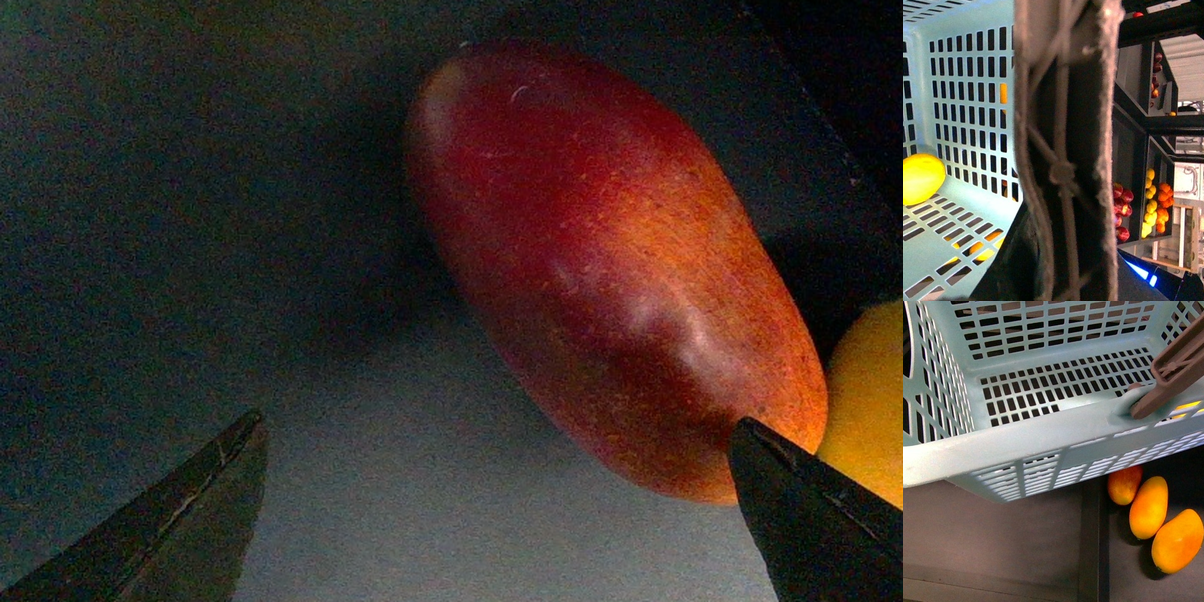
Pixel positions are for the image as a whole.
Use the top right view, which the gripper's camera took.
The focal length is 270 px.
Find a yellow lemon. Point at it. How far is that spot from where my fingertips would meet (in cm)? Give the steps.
Where the fingertips would meet: pixel (1042, 199), depth ≈ 10.2 cm
Yellow lemon: pixel (916, 179), depth ≈ 31.4 cm
Forward = object depth - fingertip depth = 31.4 - 10.2 = 21.2 cm
Right of the fingertips ≈ -12.9 cm
Down from the fingertips ≈ 2.1 cm
Total distance = √(forward² + right² + down²) = √(21.2² + (-12.9)² + 2.1²) = 24.9 cm
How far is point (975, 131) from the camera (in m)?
0.309
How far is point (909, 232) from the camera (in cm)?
27.9
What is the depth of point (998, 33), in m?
0.256
